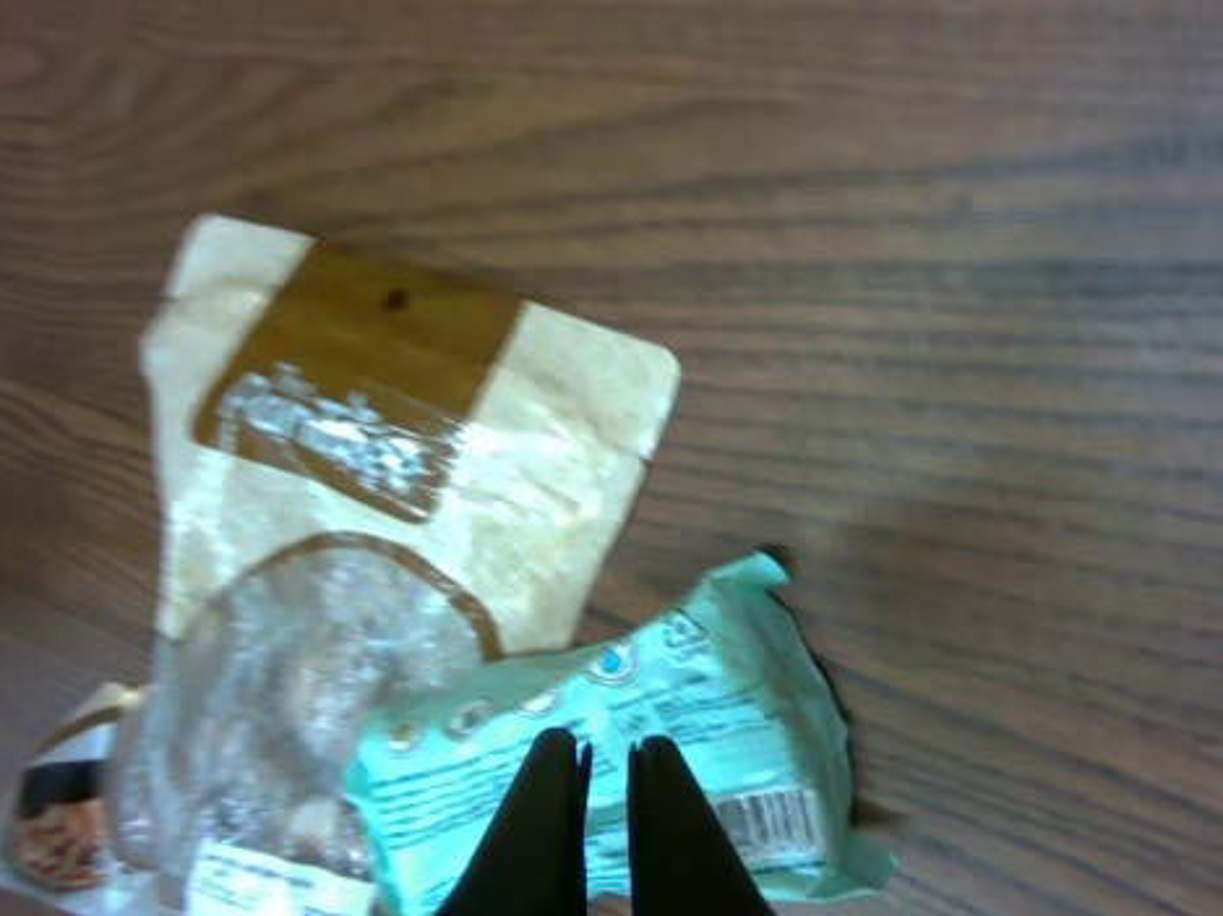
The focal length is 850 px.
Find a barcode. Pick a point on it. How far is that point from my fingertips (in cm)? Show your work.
Where the fingertips would meet: pixel (629, 776), depth: about 9.5 cm
Barcode: pixel (770, 820), depth: about 18.5 cm
Ahead = object depth - fingertip depth = 18.5 - 9.5 = 9.0 cm
Right of the fingertips: about 3.1 cm
Down from the fingertips: about 4.3 cm
Distance = sqrt(ahead^2 + right^2 + down^2) = sqrt(9.0^2 + 3.1^2 + 4.3^2) = 10.4 cm
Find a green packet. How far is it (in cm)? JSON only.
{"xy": [710, 679], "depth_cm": 18.4}
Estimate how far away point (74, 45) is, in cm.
29.8
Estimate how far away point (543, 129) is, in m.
0.224
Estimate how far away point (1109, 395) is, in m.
0.173
